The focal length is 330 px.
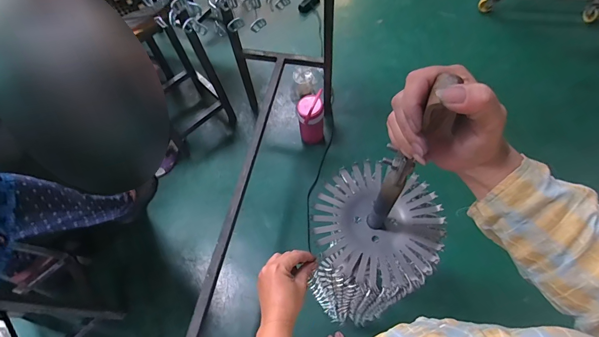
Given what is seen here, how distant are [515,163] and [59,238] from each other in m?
1.566

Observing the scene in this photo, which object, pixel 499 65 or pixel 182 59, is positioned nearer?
pixel 182 59

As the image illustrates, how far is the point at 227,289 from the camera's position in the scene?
122.0 centimetres

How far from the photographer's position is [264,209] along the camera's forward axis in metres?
1.374

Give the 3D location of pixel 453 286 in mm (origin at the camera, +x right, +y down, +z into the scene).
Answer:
(536, 410, 1143)

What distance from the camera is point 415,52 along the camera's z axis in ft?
5.475

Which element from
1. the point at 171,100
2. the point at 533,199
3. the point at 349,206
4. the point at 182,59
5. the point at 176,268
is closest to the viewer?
the point at 533,199

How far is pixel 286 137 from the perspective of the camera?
1517 millimetres

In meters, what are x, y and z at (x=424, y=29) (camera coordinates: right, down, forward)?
(0.659, -0.733, 1.726)

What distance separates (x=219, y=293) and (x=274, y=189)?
46.7 centimetres

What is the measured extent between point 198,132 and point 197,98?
9.38 inches

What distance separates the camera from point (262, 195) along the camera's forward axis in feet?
4.569

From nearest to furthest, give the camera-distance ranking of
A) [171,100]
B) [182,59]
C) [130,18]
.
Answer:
[130,18] → [182,59] → [171,100]

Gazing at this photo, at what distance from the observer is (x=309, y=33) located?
6.331 feet

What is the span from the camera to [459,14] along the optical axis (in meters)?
1.721

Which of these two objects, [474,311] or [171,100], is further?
[171,100]

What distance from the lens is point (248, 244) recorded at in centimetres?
129.9

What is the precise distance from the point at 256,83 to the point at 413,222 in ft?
4.136

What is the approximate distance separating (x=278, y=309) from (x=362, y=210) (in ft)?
0.675

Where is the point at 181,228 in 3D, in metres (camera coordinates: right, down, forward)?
(-0.488, 0.248, 1.354)

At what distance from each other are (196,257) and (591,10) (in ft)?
7.187

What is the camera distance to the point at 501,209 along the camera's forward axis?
28.5 centimetres

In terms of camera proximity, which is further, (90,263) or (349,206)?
(90,263)
